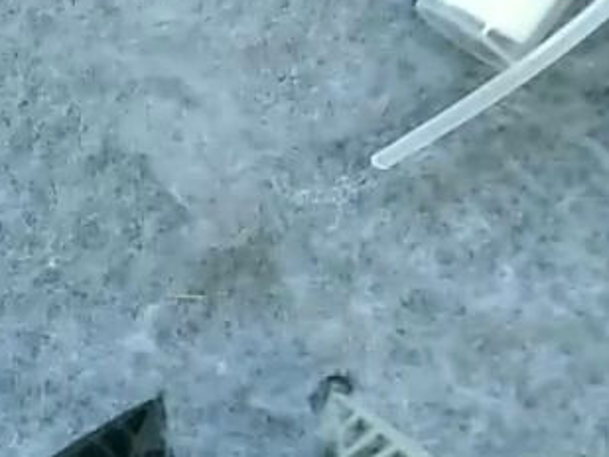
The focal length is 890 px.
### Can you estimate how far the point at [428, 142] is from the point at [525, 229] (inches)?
0.8 in

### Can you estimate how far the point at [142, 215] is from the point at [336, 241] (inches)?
1.3 in

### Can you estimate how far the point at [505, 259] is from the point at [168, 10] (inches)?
2.8 in

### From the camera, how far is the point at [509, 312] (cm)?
13.4 cm

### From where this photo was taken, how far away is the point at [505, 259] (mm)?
136 mm

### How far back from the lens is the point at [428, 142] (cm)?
14.0 cm

